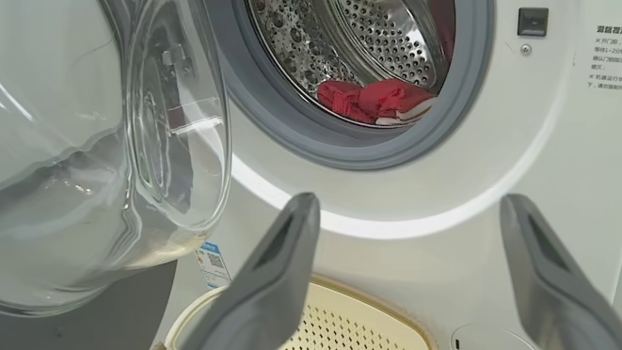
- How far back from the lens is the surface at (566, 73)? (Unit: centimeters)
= 29.8
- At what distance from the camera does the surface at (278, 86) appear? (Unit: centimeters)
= 54.3
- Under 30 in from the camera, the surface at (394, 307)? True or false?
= true
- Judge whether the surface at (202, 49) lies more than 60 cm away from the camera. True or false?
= false
